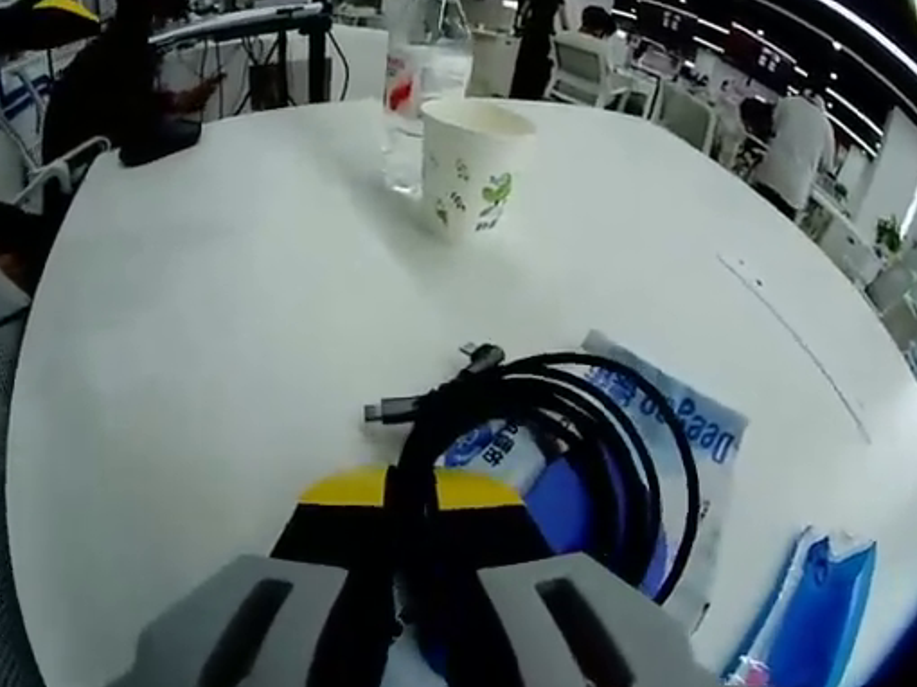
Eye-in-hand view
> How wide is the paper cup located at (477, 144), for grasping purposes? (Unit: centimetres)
5.8
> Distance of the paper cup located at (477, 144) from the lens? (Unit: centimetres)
19.1
